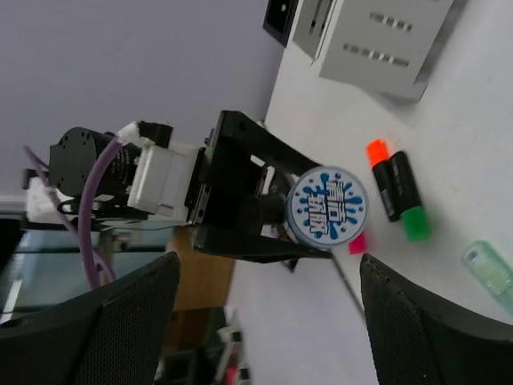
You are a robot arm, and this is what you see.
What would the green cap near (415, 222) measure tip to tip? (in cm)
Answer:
3.5 cm
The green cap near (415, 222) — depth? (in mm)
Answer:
370 mm
